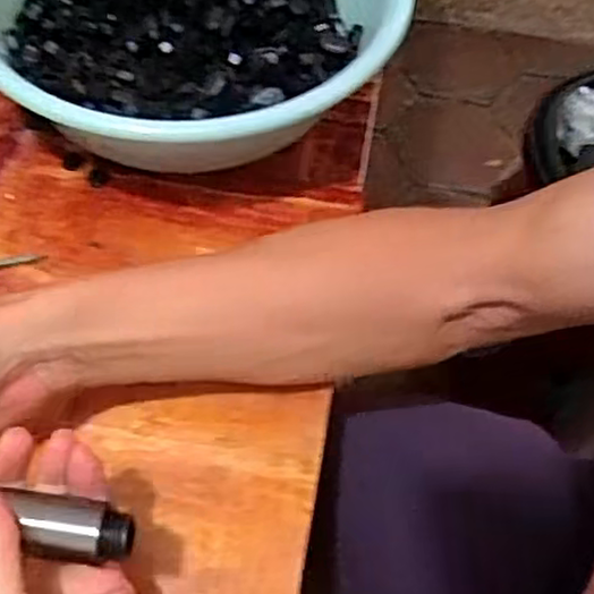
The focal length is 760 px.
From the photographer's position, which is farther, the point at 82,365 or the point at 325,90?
the point at 325,90

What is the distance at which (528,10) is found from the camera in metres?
1.592

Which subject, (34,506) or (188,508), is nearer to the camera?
(34,506)

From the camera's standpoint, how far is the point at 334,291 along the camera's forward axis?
40.9 centimetres

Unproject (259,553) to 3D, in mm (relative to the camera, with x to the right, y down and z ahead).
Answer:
(-20, 132, 404)

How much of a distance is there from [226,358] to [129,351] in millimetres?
52

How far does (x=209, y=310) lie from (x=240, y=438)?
3.28 inches

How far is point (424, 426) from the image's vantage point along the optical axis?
1.744 ft

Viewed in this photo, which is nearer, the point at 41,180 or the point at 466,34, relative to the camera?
the point at 41,180

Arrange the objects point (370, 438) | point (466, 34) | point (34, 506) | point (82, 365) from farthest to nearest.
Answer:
point (466, 34)
point (370, 438)
point (82, 365)
point (34, 506)

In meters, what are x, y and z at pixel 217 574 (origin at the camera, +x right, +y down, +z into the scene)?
(-0.041, 0.141, 0.396)

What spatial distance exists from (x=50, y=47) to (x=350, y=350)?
0.967 ft

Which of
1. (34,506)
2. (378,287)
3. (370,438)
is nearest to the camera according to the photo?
(34,506)

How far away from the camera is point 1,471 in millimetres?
334

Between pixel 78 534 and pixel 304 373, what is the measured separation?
0.153m

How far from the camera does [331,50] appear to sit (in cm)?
51.8

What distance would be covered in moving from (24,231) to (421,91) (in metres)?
1.100

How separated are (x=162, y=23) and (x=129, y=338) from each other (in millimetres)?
296

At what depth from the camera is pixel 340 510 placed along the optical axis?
537 millimetres

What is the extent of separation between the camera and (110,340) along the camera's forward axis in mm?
373

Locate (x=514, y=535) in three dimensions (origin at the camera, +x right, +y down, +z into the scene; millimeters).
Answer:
(139, 154, 523)

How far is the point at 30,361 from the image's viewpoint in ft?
1.175

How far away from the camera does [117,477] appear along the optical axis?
0.414m
